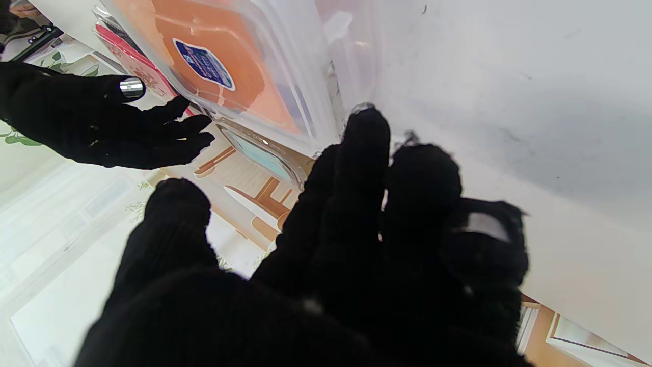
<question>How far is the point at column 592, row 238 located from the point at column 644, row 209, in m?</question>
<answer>0.060 m</answer>
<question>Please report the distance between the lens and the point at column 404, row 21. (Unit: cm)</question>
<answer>Depth: 16.9 cm.</answer>
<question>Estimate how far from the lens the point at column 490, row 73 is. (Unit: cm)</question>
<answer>Depth: 16.4 cm.</answer>
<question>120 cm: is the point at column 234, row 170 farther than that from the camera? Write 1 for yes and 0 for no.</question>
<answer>0</answer>
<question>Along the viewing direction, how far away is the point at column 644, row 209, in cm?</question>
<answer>Its depth is about 17.9 cm.</answer>
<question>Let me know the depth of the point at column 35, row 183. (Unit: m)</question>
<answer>Estimated at 0.649 m.</answer>
